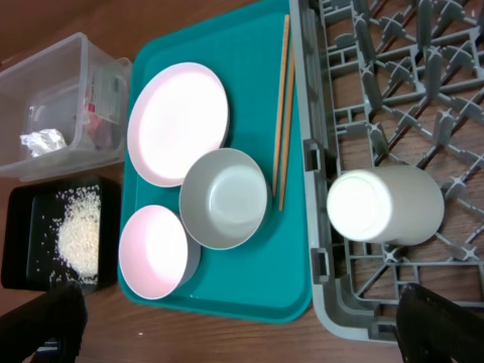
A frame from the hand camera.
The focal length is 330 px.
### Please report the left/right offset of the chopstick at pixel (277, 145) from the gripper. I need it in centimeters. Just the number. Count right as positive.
4.4

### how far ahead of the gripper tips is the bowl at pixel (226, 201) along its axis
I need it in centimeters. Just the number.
30.8

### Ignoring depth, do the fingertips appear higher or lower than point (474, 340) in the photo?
higher

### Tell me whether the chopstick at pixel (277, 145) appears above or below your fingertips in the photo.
above

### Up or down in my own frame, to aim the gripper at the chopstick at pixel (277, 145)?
down

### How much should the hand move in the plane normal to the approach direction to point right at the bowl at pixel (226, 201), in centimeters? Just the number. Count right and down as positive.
(-2.0, 13.3)

